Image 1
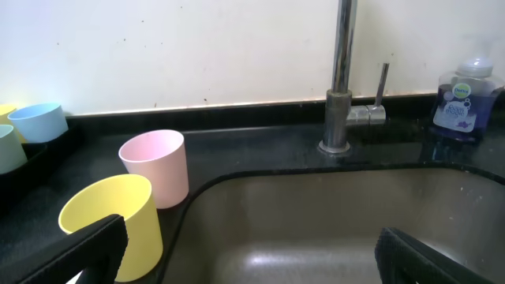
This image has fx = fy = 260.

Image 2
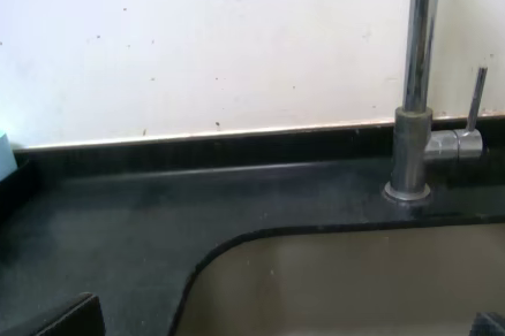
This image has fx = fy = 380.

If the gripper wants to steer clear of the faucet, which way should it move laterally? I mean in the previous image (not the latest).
left
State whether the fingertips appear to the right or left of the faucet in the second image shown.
left
